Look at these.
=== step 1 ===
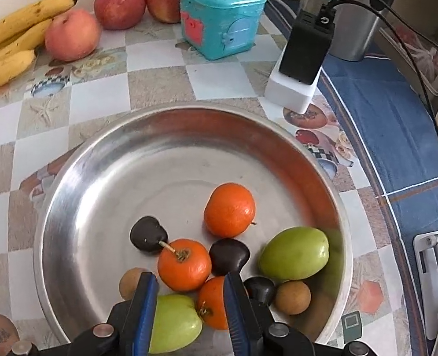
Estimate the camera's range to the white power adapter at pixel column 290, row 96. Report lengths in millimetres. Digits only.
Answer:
268
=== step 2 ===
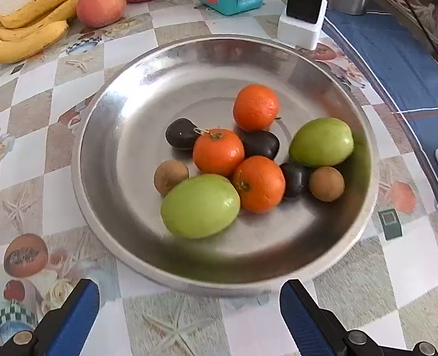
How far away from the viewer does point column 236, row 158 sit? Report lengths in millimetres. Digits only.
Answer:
187
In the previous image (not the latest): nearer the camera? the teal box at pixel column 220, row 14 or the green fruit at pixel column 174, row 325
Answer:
green fruit
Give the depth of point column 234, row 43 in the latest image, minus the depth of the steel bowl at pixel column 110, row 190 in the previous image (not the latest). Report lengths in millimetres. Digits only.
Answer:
32
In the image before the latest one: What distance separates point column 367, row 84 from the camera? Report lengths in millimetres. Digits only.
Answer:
331
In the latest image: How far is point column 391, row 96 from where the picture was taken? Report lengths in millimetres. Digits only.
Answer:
259
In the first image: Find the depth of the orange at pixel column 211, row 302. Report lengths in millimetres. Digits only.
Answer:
158
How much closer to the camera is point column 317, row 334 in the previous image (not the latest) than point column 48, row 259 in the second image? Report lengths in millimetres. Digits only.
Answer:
24
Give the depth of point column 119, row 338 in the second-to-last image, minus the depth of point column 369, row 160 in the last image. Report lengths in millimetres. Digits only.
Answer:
-115
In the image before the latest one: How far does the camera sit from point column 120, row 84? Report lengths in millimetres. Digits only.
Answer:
274
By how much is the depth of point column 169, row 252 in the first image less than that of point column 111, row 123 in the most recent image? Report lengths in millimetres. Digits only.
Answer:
49
